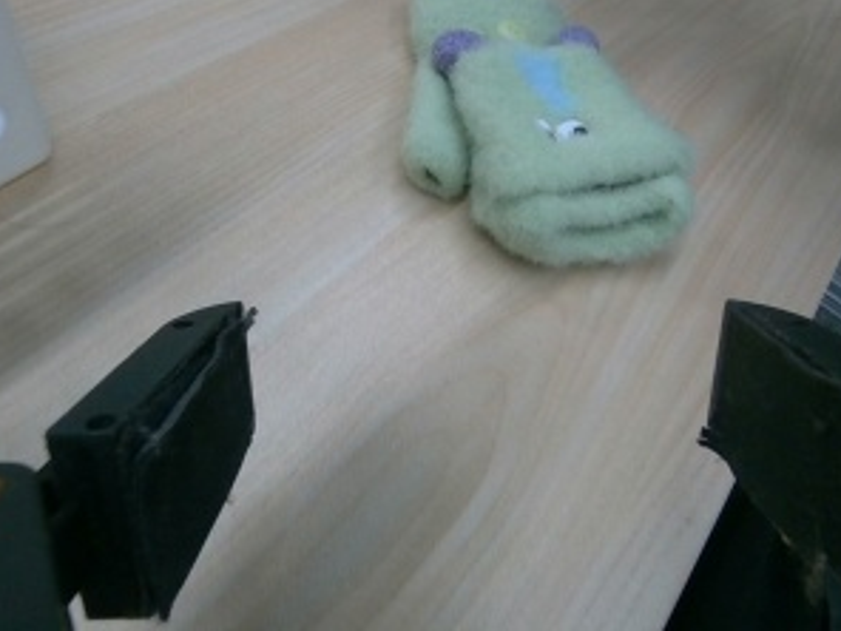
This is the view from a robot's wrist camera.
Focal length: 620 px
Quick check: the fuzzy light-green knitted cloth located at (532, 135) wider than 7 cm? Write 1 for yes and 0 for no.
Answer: 1
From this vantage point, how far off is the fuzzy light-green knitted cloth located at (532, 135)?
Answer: The depth is 17.1 cm.
